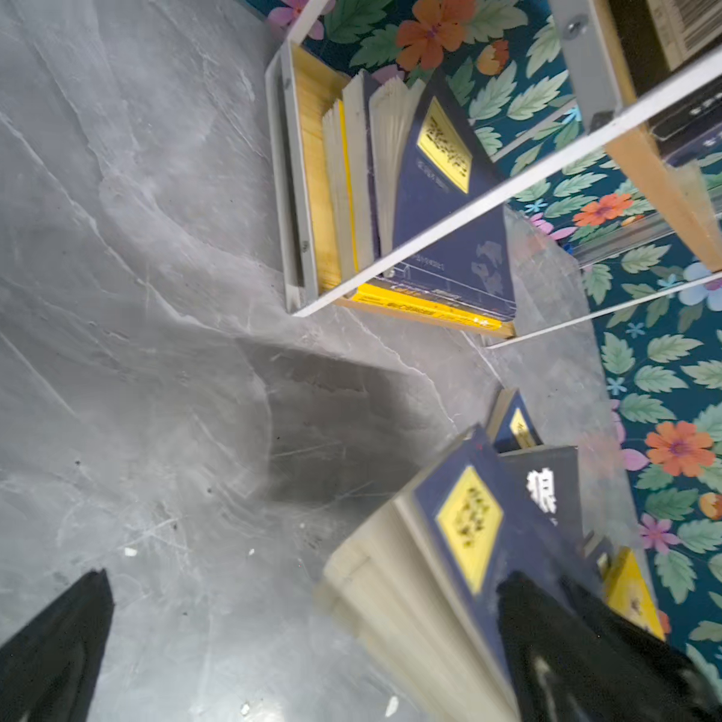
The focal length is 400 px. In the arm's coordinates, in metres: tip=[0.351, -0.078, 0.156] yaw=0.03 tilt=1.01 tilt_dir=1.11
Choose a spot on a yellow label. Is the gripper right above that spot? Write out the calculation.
Yellow label: pixel (470, 515)
Spot straight below the gripper: (130, 569)
Gap right in the image ≈ 0.121 m
Gap up in the image ≈ 0.021 m
Image right, in the arm's axes = (cos(yaw), sin(yaw)) = (cos(0.03), sin(0.03)) = (1.000, 0.030)
Image up, in the arm's axes = (-sin(yaw), cos(yaw)) = (-0.030, 1.000)
Move = gap right × image right + gap up × image up = 0.121 × (1.000, 0.030) + 0.021 × (-0.030, 1.000) = (0.120, 0.025) m
Target = tip + move = (0.351, -0.078) + (0.120, 0.025) = (0.471, -0.053) m
Length of the move = √(0.120² + 0.025²) = 0.123 m
Lined up (within 0.02 m)? 0.123 ≥ 0.02, so no
